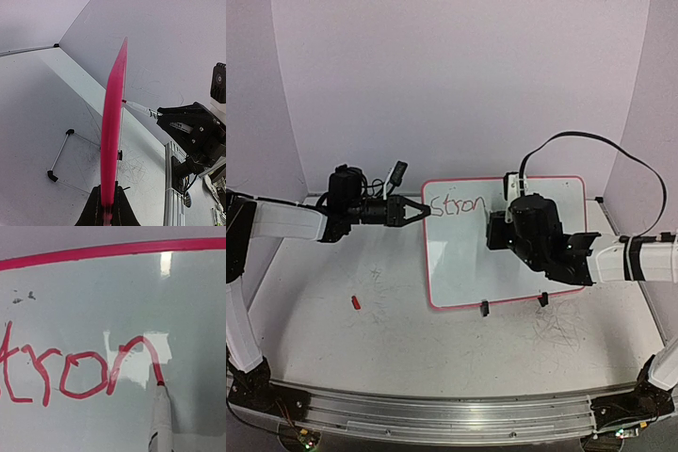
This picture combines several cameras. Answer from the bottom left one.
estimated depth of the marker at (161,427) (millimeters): 115
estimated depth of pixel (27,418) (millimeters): 170
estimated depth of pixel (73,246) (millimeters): 607
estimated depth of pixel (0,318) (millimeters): 168
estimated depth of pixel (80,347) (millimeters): 155
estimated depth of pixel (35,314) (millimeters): 161
